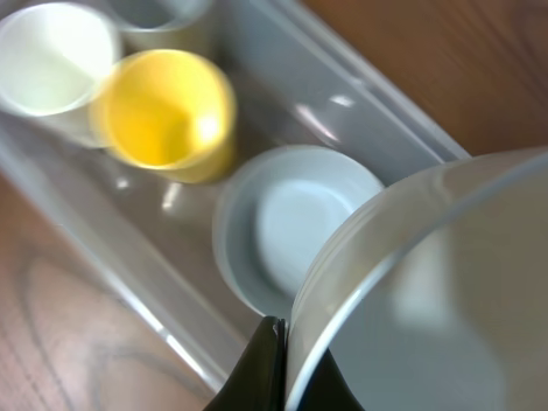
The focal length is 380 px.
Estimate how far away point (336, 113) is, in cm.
27.6
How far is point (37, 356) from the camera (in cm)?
27.4
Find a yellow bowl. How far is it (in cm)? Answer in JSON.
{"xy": [163, 104], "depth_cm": 26.8}
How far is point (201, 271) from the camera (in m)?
0.29
